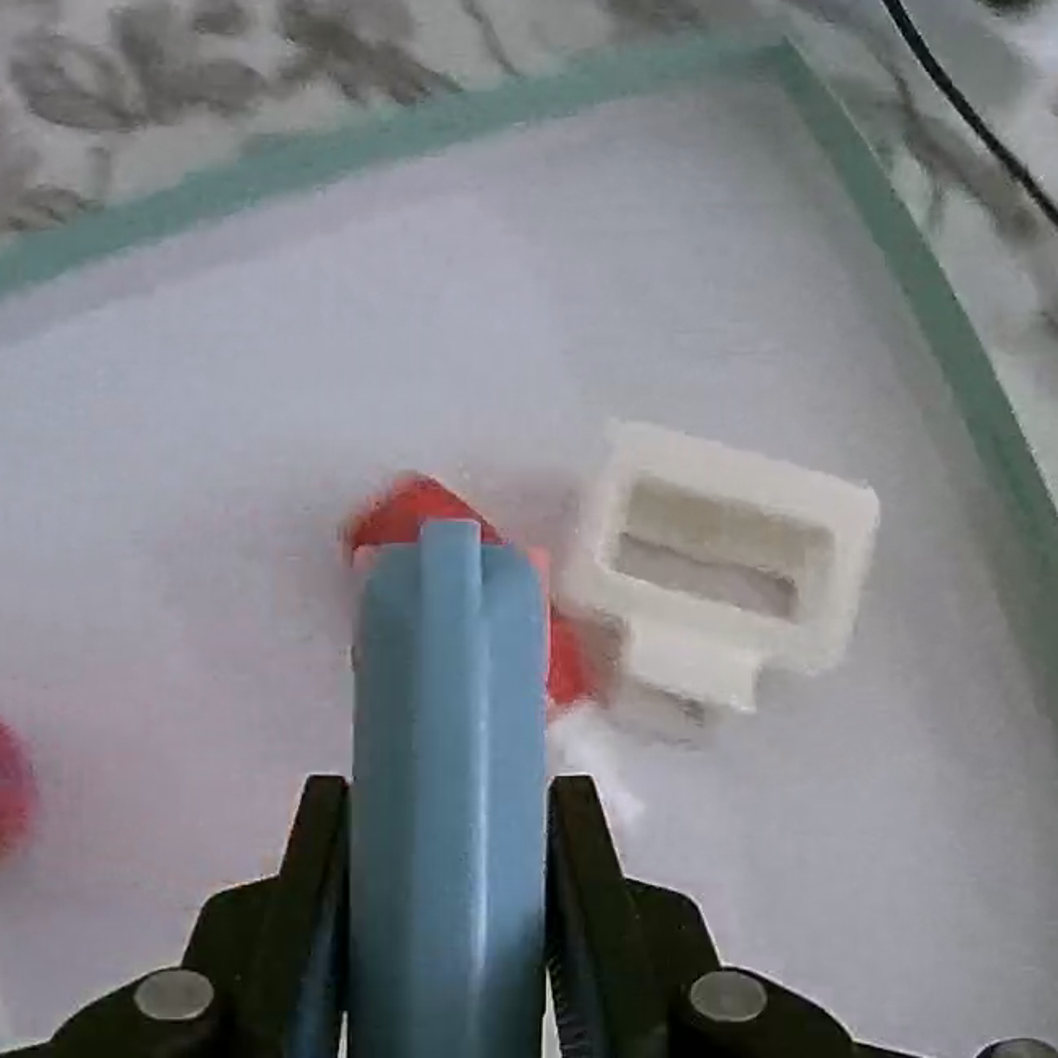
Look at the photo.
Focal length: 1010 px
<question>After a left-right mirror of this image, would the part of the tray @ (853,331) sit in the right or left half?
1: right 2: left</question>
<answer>2</answer>
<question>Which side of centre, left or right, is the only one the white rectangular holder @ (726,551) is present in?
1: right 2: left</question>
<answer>1</answer>
